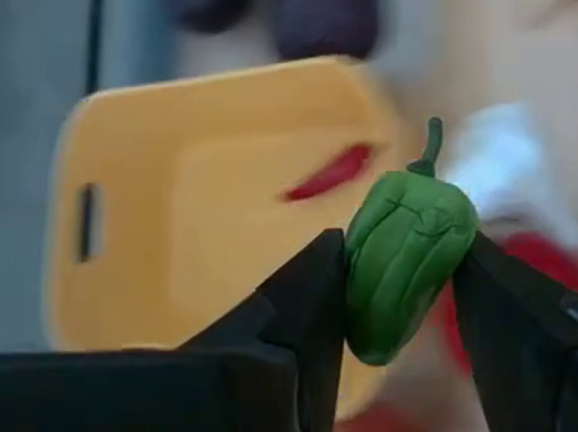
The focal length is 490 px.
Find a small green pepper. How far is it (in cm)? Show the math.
Pixel: (406, 255)
Endpoints: (355, 212), (452, 273)
Size in the image = sqrt((452 - 355)^2 + (273 - 212)^2) = 115 px
True size ≈ 2.2 cm
Depth = focal length * true size / size in the image = 490 * 2.2 / 115 = 9.4 cm
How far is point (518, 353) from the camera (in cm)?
7.1
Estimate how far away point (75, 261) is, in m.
0.281
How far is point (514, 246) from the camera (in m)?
0.190
